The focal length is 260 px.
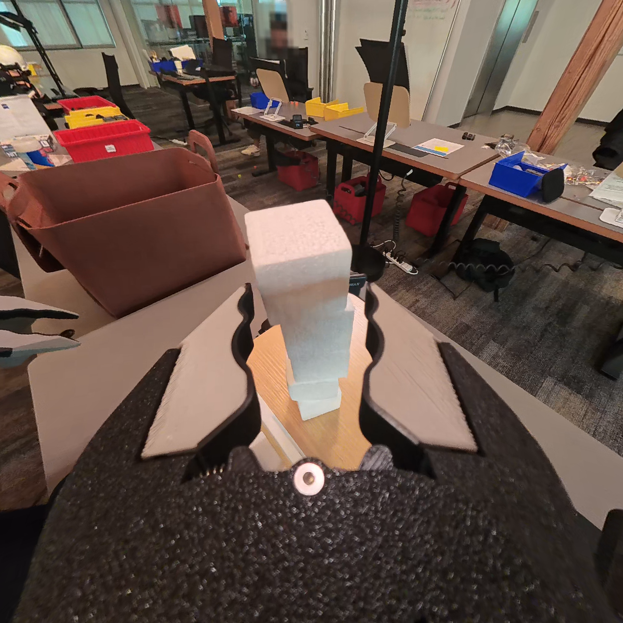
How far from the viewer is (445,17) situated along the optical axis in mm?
3359

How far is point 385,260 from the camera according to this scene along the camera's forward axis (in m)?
1.944

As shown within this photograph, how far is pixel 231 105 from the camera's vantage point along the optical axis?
466.0cm

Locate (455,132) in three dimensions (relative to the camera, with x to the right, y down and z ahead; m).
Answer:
(1.033, -1.282, 1.877)

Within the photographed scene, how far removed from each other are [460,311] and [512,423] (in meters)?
1.903

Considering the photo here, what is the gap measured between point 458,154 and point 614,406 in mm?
1586

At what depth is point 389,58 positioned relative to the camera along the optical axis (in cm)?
114.6

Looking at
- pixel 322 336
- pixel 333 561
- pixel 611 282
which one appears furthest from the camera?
pixel 611 282

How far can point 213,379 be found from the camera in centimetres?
7.8

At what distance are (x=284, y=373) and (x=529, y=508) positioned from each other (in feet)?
1.036

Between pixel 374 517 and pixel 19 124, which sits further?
pixel 19 124

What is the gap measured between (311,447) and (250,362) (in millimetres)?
139

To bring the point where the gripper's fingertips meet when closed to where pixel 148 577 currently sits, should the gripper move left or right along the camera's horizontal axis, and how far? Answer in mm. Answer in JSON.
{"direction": "left", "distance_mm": 24}

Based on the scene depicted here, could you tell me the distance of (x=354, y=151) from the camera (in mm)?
1891

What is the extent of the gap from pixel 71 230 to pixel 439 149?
191.2 centimetres

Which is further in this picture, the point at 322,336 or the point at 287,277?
the point at 322,336

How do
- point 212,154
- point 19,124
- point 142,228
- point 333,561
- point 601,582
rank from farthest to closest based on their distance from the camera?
point 19,124 > point 212,154 > point 142,228 > point 601,582 > point 333,561

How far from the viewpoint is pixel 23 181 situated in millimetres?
578

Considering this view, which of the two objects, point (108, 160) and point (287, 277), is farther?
point (108, 160)

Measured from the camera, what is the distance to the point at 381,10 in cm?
382.7

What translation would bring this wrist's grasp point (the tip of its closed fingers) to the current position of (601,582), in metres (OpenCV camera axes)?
(0.286, 0.281, 0.105)

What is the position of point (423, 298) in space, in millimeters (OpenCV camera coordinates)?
(769, -90, 1799)

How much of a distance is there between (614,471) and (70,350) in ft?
3.507

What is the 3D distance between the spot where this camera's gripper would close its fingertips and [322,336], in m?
0.043

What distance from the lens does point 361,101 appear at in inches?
184.13

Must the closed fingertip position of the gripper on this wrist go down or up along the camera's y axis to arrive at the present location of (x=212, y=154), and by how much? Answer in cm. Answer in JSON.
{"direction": "up", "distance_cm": 38.0}

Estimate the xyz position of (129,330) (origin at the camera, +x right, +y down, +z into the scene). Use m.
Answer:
(-0.431, 0.046, 0.621)
